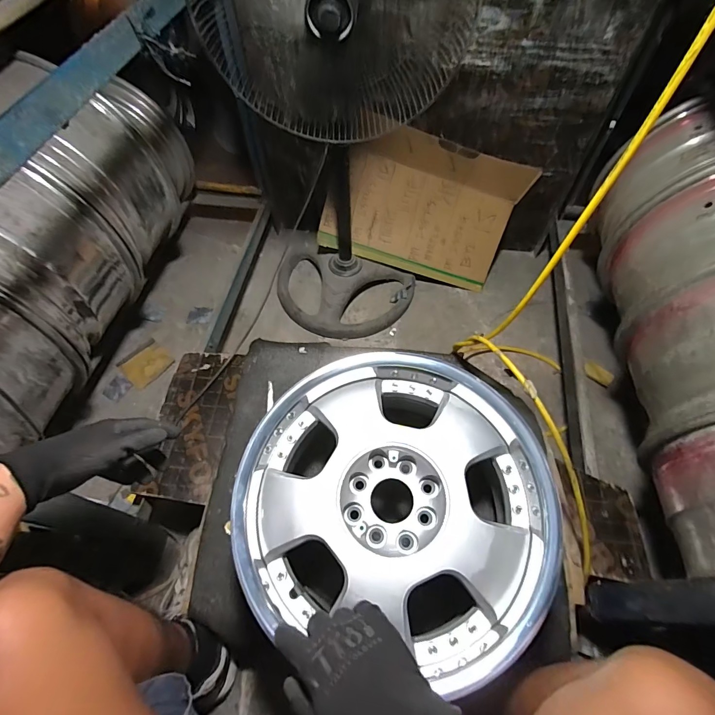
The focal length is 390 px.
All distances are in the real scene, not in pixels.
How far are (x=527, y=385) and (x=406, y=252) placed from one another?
0.690 meters

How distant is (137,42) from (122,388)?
77.5 cm

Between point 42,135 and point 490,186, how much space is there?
995 millimetres

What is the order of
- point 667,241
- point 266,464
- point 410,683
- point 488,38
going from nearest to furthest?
point 410,683 < point 266,464 < point 667,241 < point 488,38

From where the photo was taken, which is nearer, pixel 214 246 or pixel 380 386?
pixel 380 386

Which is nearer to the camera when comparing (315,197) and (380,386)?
(380,386)

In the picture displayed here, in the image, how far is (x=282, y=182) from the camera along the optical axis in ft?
3.892

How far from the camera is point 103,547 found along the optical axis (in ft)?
2.120

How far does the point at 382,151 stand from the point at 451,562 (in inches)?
38.42

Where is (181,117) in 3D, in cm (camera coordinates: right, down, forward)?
(-72.9, -99.4, 160.7)

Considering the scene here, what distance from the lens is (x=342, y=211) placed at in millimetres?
996

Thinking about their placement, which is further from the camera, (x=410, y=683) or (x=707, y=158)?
(x=707, y=158)

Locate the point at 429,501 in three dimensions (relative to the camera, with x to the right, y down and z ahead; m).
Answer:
(0.096, 0.193, 0.521)

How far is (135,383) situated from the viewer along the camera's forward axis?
1.038 meters

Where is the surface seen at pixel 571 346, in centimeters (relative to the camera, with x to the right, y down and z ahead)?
(48.9, -2.5, 88.6)

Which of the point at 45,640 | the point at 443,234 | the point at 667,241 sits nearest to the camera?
the point at 45,640

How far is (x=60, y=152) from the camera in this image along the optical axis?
0.713 m

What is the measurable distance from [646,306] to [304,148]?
919 millimetres

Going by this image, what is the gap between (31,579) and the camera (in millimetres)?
353

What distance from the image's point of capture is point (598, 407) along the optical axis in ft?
3.289

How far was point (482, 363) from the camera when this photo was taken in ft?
3.474

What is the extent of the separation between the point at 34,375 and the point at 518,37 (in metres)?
1.118

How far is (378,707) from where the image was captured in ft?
0.903
